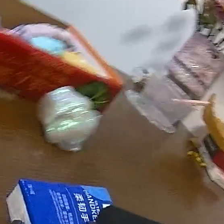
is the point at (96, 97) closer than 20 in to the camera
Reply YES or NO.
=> YES
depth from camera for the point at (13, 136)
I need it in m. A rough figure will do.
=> 0.28 m or so.
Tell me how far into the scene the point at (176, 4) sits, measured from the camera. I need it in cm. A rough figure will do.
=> 104 cm, roughly.
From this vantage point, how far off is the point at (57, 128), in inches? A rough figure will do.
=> About 12 in.
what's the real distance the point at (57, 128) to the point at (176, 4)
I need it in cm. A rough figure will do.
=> ~89 cm
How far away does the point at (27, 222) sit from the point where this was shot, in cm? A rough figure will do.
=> About 14 cm.
